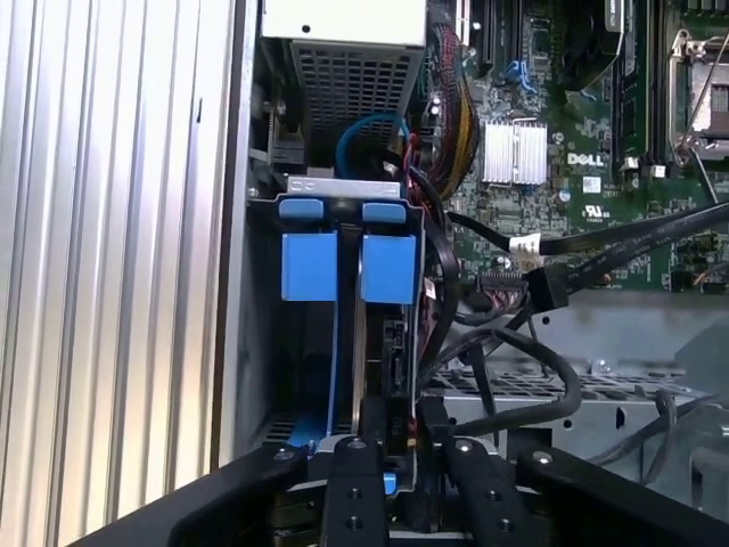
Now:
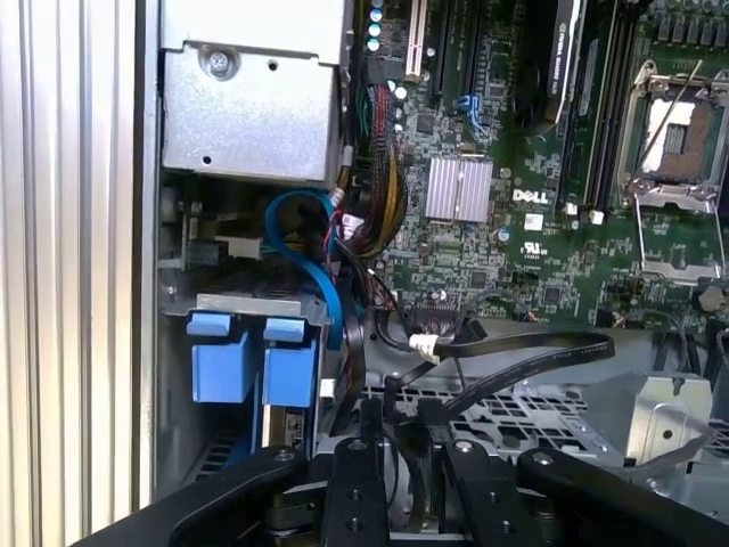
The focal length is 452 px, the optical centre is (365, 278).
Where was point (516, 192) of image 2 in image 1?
[571, 155]
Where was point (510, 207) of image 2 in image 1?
[567, 171]
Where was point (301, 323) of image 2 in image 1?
[401, 206]
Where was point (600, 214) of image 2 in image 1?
[662, 168]
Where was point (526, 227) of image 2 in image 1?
[585, 190]
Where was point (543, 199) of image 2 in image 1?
[599, 162]
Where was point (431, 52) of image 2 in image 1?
[477, 26]
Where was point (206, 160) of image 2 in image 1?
[305, 28]
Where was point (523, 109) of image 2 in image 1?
[577, 58]
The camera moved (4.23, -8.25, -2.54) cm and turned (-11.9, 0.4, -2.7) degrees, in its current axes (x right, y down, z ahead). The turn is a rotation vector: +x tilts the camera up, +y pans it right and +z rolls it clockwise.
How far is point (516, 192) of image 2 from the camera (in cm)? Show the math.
Same point in image 1: (571, 155)
Lens distortion: small
Corrected for the turn = (571, 155) rotated by (11.9, -0.4, 2.7) degrees = (592, 58)
Disparity in y = 58 - 192 = -134 px
Pixels from centre = 58 - 278 = -220 px
Depth = (focal length * move down - pixels from centre * move ahead) / disparity = (452 * (-8.25) - (-220) * (-2.54)) / (-134) = (-3729 - 558.8) / (-134) = -4287.8 / (-134) = 32.0 cm
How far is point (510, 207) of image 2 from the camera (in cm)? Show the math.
Same point in image 1: (567, 171)
Lens distortion: small
Corrected for the turn = (567, 171) rotated by (11.9, -0.4, 2.7) degrees = (585, 76)
Disparity in y = 76 - 207 = -131 px
Pixels from centre = 76 - 278 = -202 px
Depth = (focal length * move down - pixels from centre * move ahead) / disparity = (452 * (-8.25) - (-202) * (-2.54)) / (-131) = (-3729 - 513.08) / (-131) = -4242.08 / (-131) = 32.4 cm
